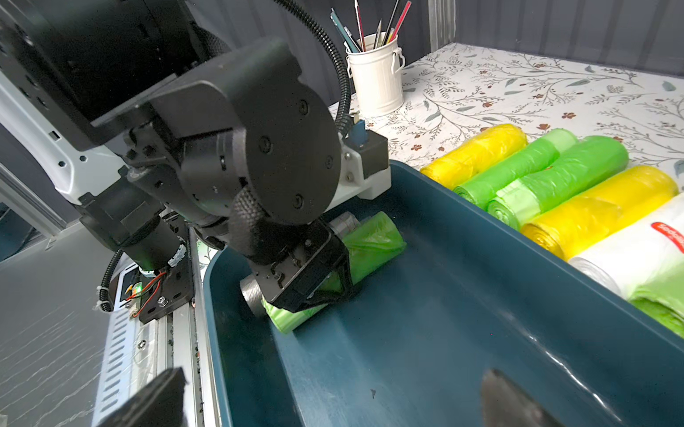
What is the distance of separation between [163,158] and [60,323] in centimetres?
45.9

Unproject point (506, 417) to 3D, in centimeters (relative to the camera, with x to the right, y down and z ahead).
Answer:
(4.5, 5.3, 8.3)

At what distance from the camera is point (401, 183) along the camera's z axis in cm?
34.1

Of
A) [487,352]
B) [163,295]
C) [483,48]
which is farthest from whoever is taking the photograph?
[483,48]

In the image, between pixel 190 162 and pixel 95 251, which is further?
pixel 95 251

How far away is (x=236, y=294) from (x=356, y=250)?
143mm

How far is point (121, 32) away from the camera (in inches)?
5.13

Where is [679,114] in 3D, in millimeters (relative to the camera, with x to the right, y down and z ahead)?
(420, -115, 383)

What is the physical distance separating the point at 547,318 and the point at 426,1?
0.80 m

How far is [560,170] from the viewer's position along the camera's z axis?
0.31 meters

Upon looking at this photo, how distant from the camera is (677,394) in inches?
6.40

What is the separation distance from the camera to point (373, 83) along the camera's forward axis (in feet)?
1.84

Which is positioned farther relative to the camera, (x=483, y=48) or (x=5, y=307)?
(x=483, y=48)

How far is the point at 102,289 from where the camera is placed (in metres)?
0.43

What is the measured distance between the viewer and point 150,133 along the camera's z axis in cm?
12.3

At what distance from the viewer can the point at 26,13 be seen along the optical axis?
0.11 metres

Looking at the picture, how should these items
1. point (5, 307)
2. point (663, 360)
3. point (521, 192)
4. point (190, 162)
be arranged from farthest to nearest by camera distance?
point (5, 307), point (521, 192), point (663, 360), point (190, 162)

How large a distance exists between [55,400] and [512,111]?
708 millimetres

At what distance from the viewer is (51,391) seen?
0.33m

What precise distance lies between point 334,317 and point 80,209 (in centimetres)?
30.9

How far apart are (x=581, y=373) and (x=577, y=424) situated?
31 millimetres

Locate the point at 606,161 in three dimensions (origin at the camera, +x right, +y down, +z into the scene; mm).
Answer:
(269, -49, 311)

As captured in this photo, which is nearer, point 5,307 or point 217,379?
point 217,379
